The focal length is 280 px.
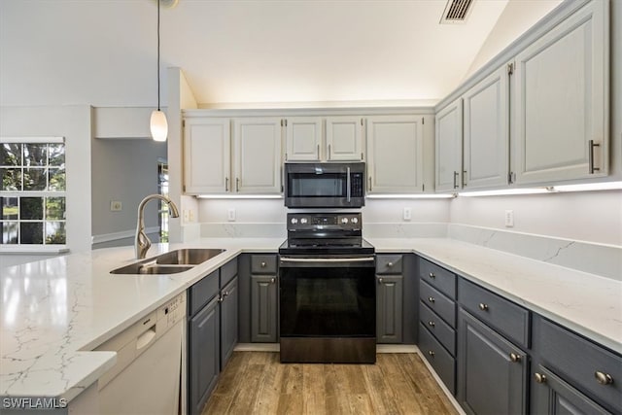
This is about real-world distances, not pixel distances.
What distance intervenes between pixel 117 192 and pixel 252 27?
2.82 metres

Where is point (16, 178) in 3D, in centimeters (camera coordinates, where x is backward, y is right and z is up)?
(-339, -356, 35)

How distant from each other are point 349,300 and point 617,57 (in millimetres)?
1934

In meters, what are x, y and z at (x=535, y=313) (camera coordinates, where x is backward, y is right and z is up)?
(-1.05, 0.84, -0.40)

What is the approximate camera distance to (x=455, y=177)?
7.38 feet

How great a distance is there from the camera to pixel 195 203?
9.69ft

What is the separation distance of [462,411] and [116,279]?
80.1 inches

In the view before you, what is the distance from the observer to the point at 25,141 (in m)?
3.27

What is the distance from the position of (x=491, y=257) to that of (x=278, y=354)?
1814mm

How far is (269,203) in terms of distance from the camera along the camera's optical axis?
2994mm

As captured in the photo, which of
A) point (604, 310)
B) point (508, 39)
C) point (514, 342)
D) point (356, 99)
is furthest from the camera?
point (356, 99)

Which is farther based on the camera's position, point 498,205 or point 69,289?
point 498,205

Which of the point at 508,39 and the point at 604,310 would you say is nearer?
the point at 604,310

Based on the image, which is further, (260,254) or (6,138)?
(6,138)

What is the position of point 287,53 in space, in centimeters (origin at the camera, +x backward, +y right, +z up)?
(-254, -22, 139)

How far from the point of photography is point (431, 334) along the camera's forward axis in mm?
2033

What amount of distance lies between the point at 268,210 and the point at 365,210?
103 cm

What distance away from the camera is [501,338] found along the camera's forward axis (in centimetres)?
124

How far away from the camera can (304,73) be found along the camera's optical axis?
271 centimetres

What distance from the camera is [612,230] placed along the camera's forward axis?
1.37 meters

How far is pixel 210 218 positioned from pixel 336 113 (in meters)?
1.70

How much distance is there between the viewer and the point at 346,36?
94.5 inches

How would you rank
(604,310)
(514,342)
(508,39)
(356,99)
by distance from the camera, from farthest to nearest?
(356,99) > (508,39) > (514,342) > (604,310)
